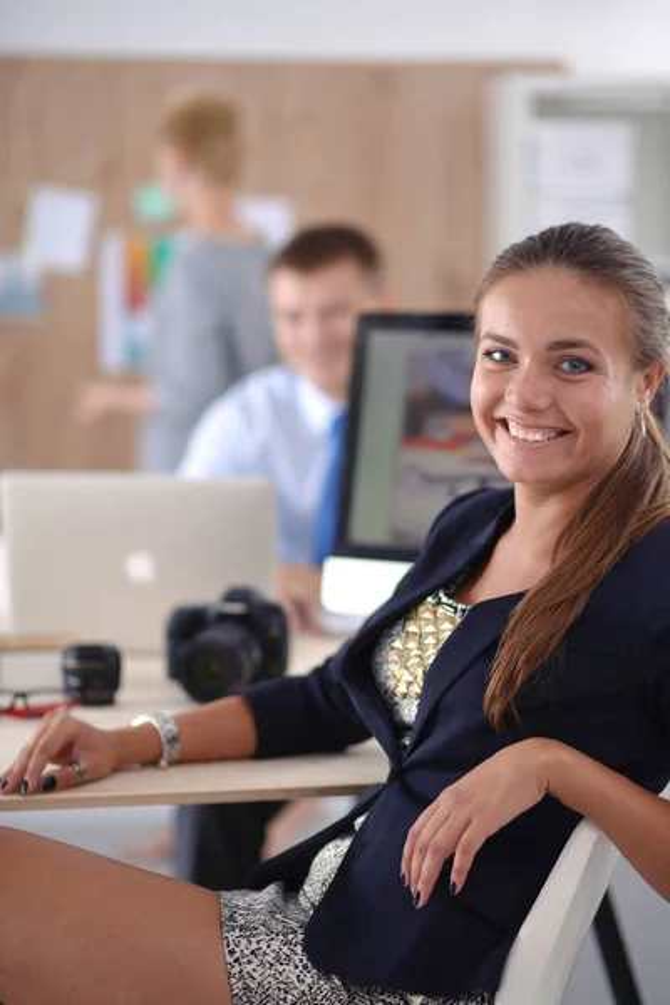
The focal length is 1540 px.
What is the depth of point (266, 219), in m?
4.996
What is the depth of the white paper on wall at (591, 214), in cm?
489.1
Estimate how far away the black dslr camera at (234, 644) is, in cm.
201.2
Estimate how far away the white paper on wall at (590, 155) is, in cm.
489.8
